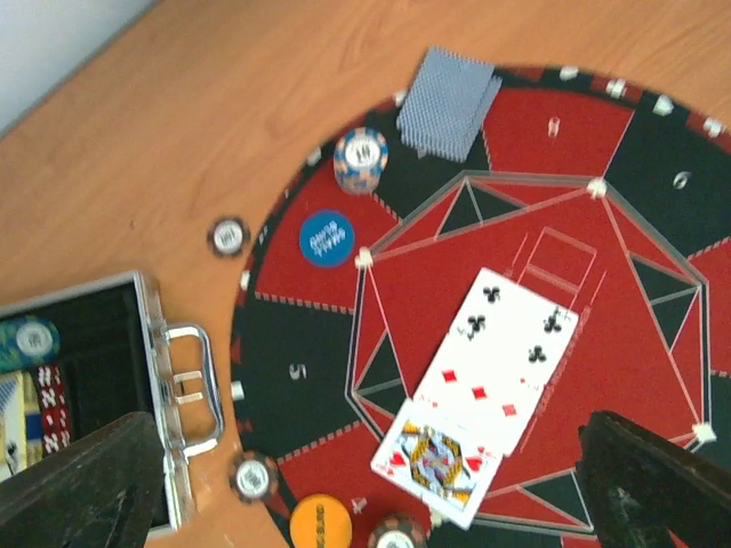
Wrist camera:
Measured from the camera, the surface at (77, 387) is 38.4cm away.
Measured from the camera, the surface at (717, 351) is 33.8cm away.
Measured from the camera, the surface at (529, 223) is 37.3cm away.
Measured from the camera, the surface at (358, 243) is 38.6cm away.
